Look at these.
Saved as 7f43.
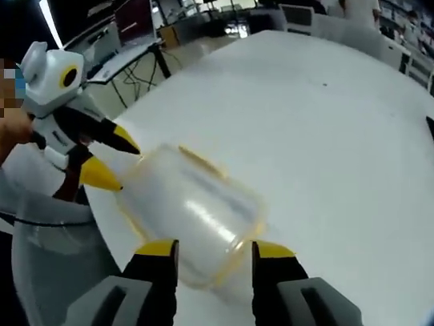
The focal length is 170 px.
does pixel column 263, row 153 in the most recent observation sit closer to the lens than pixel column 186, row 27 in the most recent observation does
yes
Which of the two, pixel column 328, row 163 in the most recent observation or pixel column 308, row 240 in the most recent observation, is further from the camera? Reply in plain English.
Of pixel column 328, row 163 in the most recent observation and pixel column 308, row 240 in the most recent observation, the camera is farther from pixel column 328, row 163 in the most recent observation.
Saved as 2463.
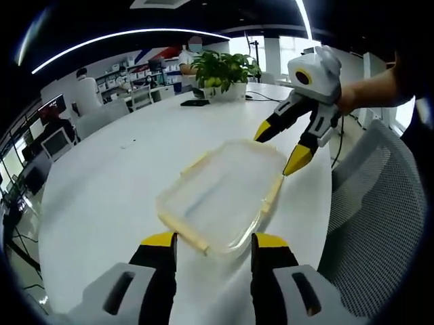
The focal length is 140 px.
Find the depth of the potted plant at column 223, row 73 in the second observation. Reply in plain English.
The camera sees the potted plant at column 223, row 73 in the second observation at a depth of 64.2 centimetres.
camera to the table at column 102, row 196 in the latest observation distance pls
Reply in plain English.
From where the picture was taken, the table at column 102, row 196 in the latest observation is about 24.8 centimetres away.
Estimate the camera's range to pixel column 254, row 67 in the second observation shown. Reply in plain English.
The depth of pixel column 254, row 67 in the second observation shown is 61.6 centimetres.
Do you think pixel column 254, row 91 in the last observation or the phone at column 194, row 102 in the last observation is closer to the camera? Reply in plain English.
Between pixel column 254, row 91 in the last observation and the phone at column 194, row 102 in the last observation, the lens is nearest to the phone at column 194, row 102 in the last observation.
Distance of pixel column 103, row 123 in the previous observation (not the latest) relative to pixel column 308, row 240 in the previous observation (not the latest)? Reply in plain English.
Taking depth into account, pixel column 308, row 240 in the previous observation (not the latest) and pixel column 103, row 123 in the previous observation (not the latest) are 29.7 centimetres apart.
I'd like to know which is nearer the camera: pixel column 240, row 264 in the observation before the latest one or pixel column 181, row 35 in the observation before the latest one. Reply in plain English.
Comparing how far pixel column 240, row 264 in the observation before the latest one and pixel column 181, row 35 in the observation before the latest one are from the camera, the nearer is pixel column 240, row 264 in the observation before the latest one.
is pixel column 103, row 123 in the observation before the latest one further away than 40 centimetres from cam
no
